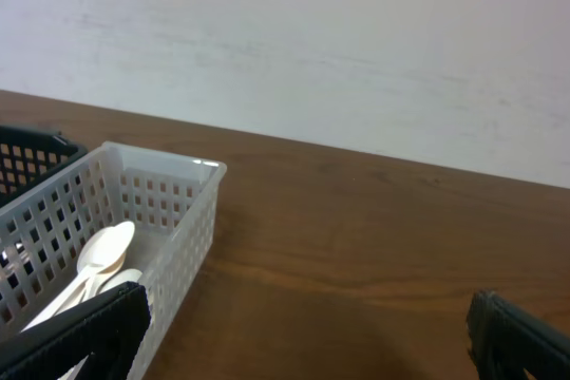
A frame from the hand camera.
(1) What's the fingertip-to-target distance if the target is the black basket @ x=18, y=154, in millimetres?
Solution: 402 mm
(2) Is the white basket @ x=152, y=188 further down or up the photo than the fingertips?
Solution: up
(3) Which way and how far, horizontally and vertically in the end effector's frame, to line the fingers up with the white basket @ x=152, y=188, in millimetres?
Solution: 151 mm left, then 67 mm down
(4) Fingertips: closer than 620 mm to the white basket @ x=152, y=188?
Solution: yes
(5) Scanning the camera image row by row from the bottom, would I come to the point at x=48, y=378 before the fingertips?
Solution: yes
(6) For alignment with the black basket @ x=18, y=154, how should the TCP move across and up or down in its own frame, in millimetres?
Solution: 301 mm left, then 44 mm down
